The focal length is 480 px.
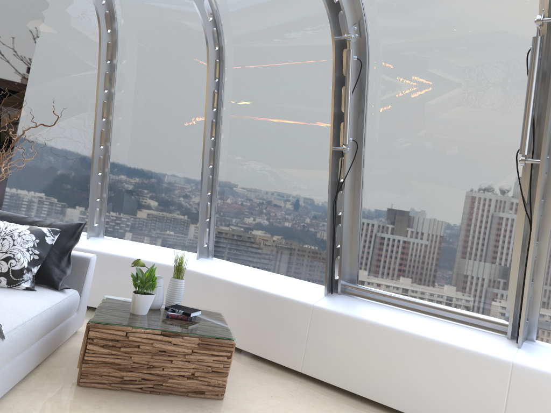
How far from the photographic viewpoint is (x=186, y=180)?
17.2 ft

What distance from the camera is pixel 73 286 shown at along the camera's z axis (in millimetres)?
3999

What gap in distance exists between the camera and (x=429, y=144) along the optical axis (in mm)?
3776

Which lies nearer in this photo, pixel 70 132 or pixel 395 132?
pixel 395 132

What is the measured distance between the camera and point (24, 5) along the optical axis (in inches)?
192

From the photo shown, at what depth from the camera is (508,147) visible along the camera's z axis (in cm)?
345

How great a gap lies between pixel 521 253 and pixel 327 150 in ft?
5.90

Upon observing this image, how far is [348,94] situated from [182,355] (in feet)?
7.61

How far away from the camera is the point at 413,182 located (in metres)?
3.90

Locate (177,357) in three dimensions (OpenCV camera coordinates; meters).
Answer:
(-0.65, 1.00, 3.15)

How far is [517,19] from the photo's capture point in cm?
324

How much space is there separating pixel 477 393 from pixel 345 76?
251 centimetres

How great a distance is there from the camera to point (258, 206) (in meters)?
4.90

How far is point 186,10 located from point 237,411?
3611 mm

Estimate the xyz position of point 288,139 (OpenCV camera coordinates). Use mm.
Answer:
(121, -646, 4562)

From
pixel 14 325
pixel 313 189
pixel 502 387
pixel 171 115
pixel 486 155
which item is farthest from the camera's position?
pixel 171 115

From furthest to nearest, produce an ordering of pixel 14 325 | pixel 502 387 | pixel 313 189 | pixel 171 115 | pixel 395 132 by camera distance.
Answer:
pixel 171 115 > pixel 313 189 > pixel 395 132 > pixel 502 387 > pixel 14 325

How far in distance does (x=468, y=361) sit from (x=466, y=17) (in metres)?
2.42

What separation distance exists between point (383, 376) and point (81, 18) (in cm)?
443

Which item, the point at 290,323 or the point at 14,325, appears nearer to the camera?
the point at 14,325

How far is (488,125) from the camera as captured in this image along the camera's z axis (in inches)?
138

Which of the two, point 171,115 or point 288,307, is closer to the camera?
point 288,307

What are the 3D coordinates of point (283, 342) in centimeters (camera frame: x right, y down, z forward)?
(7, 118, 414)
